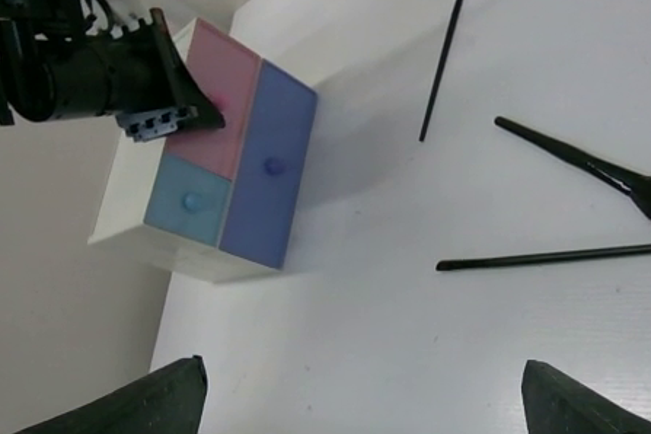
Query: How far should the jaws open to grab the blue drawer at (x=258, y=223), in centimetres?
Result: 7.2 centimetres
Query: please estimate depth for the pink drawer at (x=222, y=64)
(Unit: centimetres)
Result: 61.3 centimetres
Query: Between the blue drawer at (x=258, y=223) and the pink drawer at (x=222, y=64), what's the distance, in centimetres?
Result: 17.5 centimetres
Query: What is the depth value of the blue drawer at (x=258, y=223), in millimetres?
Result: 625 millimetres
